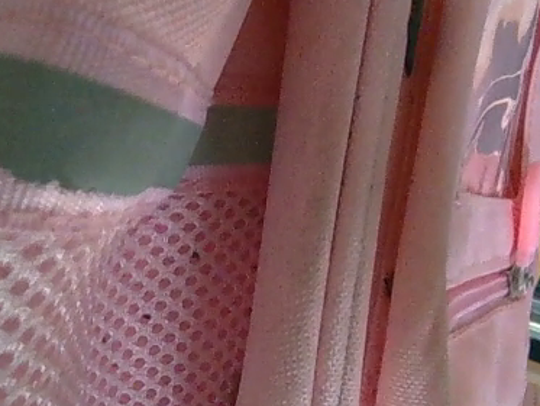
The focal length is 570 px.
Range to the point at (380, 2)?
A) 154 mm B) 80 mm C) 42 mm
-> B
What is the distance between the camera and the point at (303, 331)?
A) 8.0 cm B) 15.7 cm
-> A
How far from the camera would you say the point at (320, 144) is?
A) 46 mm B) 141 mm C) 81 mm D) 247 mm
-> C
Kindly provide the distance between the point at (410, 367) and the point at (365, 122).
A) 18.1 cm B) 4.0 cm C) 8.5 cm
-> B
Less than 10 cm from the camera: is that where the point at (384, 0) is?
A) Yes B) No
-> A
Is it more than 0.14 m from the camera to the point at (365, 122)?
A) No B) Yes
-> A
